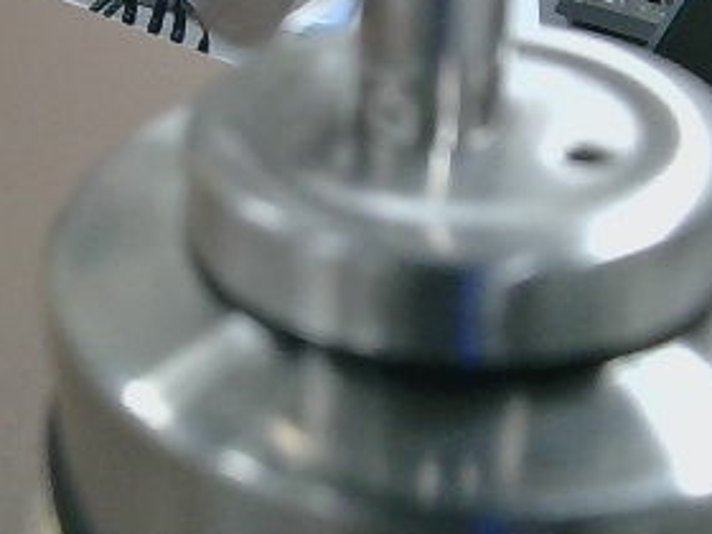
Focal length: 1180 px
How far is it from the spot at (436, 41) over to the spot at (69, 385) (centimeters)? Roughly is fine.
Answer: 8 centimeters
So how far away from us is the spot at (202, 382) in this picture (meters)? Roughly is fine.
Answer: 0.17 meters
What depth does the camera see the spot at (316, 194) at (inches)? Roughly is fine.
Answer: 7 inches
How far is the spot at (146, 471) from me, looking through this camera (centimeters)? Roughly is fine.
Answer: 18 centimeters
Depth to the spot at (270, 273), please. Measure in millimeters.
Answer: 171 millimeters
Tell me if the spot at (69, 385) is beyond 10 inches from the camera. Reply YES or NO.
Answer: NO
